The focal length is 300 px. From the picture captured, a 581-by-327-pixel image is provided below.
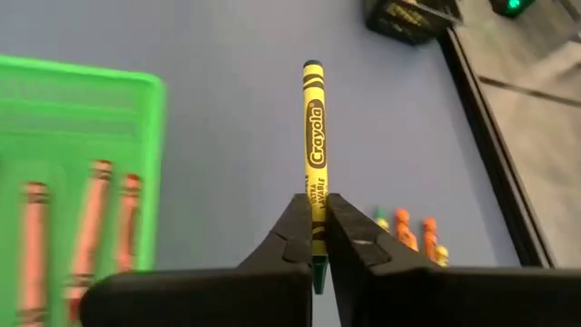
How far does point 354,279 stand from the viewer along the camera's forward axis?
69 millimetres

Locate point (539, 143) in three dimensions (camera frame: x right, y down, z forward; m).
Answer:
(1.614, -0.114, 1.880)

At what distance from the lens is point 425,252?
0.237m

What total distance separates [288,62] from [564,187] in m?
2.212

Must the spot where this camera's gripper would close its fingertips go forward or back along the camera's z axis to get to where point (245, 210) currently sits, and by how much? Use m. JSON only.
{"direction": "forward", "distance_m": 0.098}

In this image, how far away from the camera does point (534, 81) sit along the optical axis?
7.382ft

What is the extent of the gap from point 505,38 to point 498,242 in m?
2.911

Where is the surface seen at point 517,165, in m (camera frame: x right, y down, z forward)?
(1.333, 0.024, 1.702)

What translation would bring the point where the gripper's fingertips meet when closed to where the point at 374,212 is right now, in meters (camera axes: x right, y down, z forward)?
(0.060, 0.023, 0.134)

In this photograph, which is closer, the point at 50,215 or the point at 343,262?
the point at 343,262

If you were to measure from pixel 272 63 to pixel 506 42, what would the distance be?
2.916 meters

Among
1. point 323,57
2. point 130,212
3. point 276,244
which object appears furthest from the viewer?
point 323,57

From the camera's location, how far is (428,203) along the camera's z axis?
26.5 centimetres

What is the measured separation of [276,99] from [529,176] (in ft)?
6.566

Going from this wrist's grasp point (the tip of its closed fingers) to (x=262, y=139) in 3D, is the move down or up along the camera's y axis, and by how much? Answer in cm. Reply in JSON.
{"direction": "up", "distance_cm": 3.6}

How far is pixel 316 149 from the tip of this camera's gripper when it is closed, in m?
0.023

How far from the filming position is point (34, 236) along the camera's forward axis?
0.503 ft

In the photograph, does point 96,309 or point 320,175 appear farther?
point 320,175

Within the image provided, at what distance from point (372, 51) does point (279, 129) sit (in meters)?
0.173

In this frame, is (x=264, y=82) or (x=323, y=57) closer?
(x=264, y=82)

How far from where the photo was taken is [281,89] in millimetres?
270

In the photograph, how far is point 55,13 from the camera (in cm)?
22.8

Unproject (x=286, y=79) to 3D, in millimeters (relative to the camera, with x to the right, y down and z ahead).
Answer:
(-3, -77, 277)

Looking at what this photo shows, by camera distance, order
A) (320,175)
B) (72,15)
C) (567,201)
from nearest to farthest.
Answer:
(320,175) < (72,15) < (567,201)

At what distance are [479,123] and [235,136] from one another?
0.272 metres

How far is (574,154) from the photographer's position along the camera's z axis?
1945 millimetres

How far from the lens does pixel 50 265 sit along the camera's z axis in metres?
0.155
